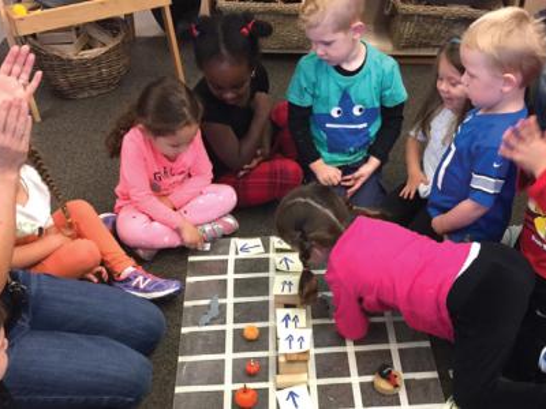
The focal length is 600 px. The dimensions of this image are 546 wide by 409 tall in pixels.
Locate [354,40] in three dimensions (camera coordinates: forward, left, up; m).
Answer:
(1.67, -0.23, 0.46)

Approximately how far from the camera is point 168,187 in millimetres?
1845

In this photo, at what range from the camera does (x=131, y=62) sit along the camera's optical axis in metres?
2.83

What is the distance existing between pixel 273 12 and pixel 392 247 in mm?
1603

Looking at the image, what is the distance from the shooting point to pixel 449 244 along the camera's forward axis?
4.33 feet

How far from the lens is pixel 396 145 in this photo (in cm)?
231

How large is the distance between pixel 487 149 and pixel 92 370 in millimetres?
1002

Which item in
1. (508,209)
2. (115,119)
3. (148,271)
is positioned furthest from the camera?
(115,119)

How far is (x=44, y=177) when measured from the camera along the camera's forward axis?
1.60 meters

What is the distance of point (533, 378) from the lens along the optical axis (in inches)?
57.7

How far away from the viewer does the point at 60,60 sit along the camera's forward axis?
97.0 inches

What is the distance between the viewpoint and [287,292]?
1.56 meters

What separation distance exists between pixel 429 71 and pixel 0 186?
6.88 ft

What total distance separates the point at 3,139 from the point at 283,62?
1.86 m

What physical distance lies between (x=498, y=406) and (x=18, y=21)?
202cm

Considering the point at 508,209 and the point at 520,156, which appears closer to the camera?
the point at 520,156

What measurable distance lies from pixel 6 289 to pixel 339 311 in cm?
74

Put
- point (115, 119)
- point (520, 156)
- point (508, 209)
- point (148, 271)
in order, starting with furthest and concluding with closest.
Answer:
1. point (115, 119)
2. point (148, 271)
3. point (508, 209)
4. point (520, 156)

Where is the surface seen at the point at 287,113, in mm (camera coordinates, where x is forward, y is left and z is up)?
(1980, -48, 299)

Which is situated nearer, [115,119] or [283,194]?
[283,194]

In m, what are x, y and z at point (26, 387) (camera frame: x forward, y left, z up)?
(1.24, 0.50, -0.37)

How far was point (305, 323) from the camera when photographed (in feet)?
4.84

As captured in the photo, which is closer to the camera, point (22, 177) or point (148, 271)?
point (22, 177)
